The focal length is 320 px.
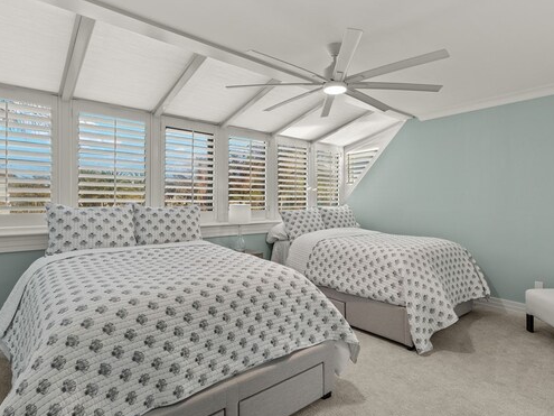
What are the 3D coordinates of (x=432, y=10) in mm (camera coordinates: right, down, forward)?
(988, -1249, 1903)

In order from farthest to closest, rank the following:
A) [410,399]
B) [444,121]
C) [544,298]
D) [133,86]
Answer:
[444,121] → [133,86] → [544,298] → [410,399]

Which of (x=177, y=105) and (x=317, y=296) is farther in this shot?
(x=177, y=105)

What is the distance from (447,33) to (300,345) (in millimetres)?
2331

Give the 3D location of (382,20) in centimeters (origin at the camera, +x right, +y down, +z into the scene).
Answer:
(71, -126, 204)

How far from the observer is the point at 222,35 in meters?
2.32

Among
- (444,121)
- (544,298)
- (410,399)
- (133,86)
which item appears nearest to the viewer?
(410,399)

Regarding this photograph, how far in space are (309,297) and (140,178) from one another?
2.41 meters

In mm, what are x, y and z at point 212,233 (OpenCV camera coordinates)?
(-752, 298, 3805)

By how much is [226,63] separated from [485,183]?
10.3 ft

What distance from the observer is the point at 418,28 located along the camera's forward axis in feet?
6.92

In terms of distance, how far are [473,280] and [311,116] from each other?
2.73 meters

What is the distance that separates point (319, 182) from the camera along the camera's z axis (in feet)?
16.9

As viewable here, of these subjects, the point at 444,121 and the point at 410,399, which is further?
the point at 444,121

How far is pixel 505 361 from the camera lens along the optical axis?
2.29 metres

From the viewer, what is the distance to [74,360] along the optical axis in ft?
4.09

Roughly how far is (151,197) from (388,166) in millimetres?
3264

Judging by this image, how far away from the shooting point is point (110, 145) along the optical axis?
130 inches

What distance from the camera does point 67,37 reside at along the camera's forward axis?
2.39 m

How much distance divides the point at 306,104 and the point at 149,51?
1930 millimetres

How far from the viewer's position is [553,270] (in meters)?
3.06

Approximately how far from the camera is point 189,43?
7.78 feet

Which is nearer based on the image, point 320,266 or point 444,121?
point 320,266
